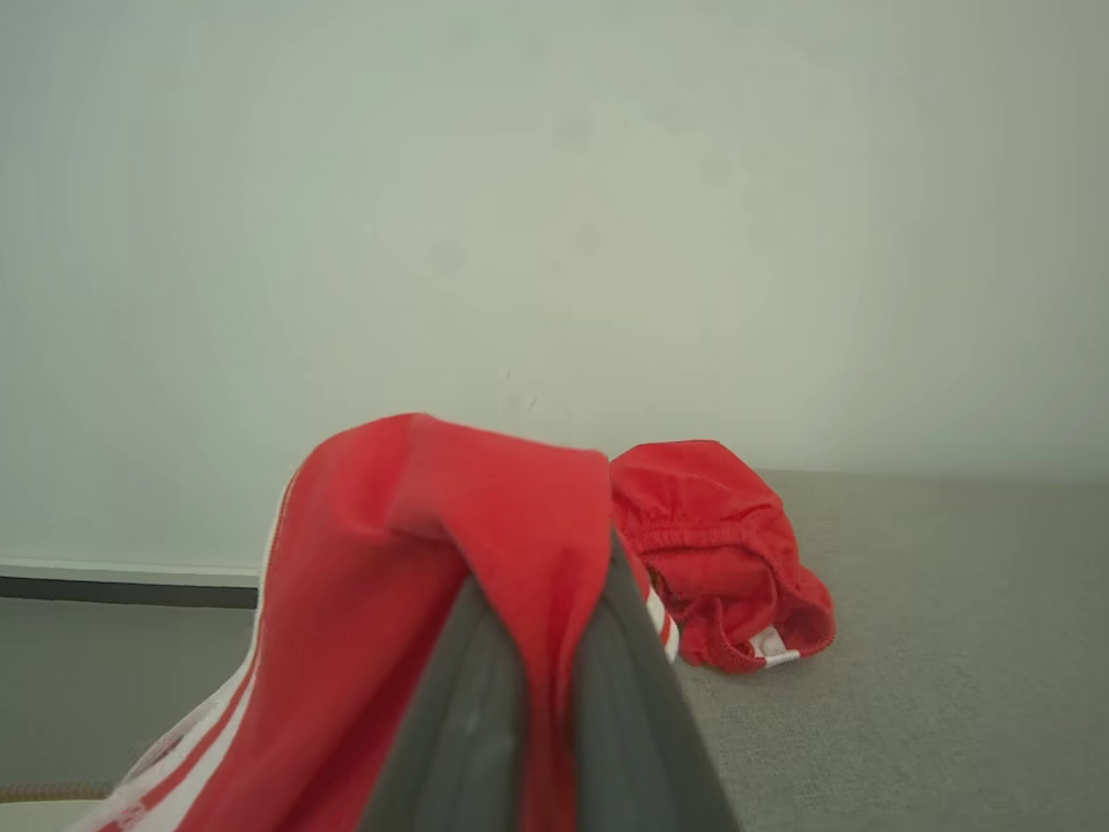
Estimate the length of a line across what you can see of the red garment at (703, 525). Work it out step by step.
True size ≈ 16.5 cm
Edge pixels: (661, 443), (775, 663)
Size in pixels = √((775 - 661)² + (663 - 443)²) = 248 px
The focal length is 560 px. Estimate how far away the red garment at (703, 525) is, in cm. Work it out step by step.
Distance from the camera = focal length · true size / size in pixels = 560 · 16.5 / 248 = 37.3 cm
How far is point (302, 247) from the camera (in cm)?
59.4
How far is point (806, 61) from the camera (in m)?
0.54
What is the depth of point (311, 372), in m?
0.66
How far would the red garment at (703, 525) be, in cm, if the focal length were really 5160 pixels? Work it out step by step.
Distance from the camera = focal length · true size / size in pixels = 5160 · 16.5 / 248 = 343.3 cm
